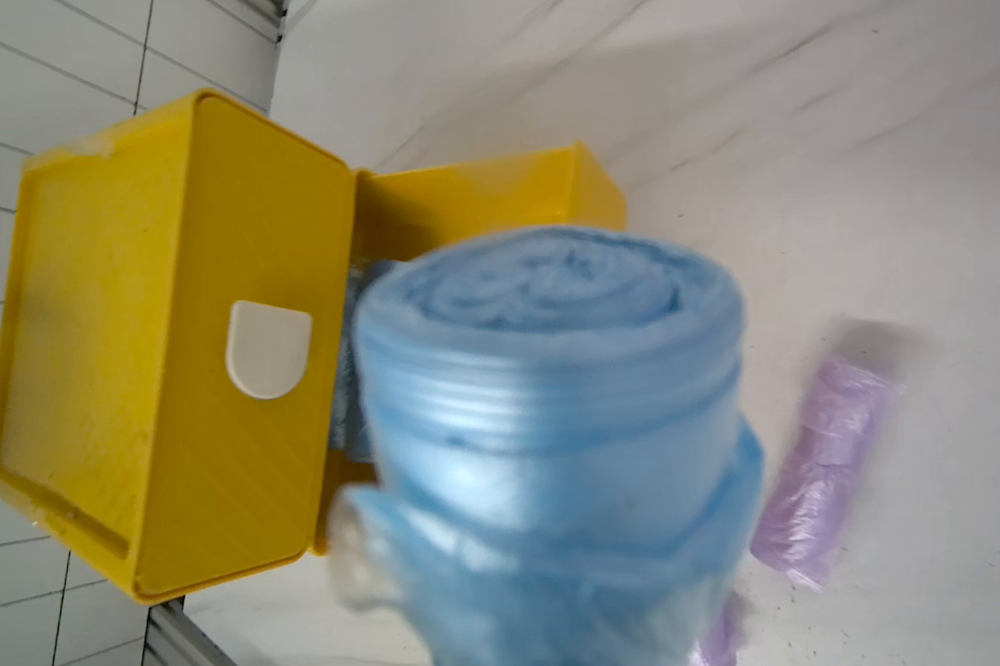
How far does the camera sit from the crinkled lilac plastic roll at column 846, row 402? 239mm.
